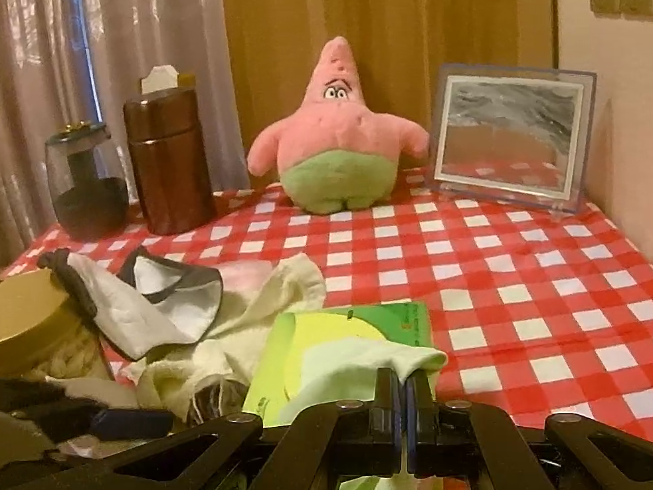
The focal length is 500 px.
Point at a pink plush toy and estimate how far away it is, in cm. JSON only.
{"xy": [335, 151], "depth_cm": 60.1}
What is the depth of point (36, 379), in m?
0.21
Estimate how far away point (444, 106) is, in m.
0.64
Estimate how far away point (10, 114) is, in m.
1.45
